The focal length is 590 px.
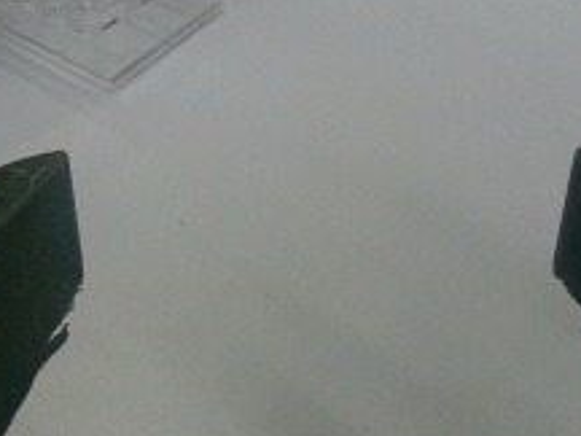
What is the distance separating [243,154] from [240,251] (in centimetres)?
4.8

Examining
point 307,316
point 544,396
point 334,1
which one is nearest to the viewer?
point 544,396

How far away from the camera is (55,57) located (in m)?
0.294

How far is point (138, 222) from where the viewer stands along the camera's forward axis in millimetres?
223

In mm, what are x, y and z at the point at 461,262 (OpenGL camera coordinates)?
(58, -15, -203)

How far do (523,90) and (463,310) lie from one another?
11.5 cm

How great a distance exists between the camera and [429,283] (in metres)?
0.198

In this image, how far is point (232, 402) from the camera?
0.178 m

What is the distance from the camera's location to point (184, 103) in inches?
10.39

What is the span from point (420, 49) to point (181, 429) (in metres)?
0.199

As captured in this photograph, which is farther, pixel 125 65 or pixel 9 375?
pixel 125 65

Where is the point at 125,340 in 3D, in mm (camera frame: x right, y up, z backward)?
(-54, -40, -193)

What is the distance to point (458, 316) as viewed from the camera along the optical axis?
19.1 centimetres

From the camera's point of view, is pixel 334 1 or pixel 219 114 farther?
pixel 334 1

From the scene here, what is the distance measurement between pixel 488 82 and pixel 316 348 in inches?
5.81

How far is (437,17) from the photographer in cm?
29.1

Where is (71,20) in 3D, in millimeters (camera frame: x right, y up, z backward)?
(-99, 89, -256)

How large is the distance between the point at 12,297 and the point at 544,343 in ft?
0.523

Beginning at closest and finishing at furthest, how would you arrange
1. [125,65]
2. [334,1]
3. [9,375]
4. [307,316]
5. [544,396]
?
[9,375]
[544,396]
[307,316]
[125,65]
[334,1]

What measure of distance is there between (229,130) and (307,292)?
8.7cm

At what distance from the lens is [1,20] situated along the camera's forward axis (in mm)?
310

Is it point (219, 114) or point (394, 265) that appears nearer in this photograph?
point (394, 265)

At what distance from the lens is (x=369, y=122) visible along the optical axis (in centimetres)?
24.8
